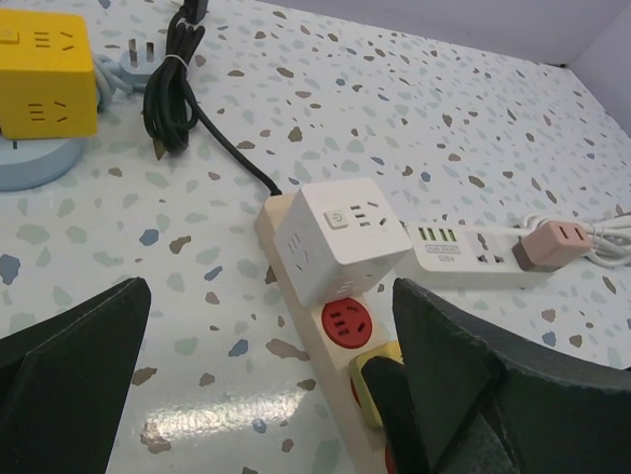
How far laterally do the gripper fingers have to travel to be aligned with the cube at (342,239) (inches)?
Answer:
Close to 1.5 in to the right.
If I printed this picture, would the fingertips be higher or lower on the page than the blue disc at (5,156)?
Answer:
The fingertips are lower in the picture.
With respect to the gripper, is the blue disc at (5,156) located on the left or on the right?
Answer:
The blue disc at (5,156)? left.
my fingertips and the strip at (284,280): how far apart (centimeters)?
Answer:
Something like 16.2 cm.
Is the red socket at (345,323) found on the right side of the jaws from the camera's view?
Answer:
yes
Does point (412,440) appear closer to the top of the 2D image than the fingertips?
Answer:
No.
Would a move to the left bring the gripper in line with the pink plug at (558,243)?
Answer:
no
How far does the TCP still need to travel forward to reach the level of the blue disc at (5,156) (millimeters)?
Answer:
136 mm in the pointing direction.
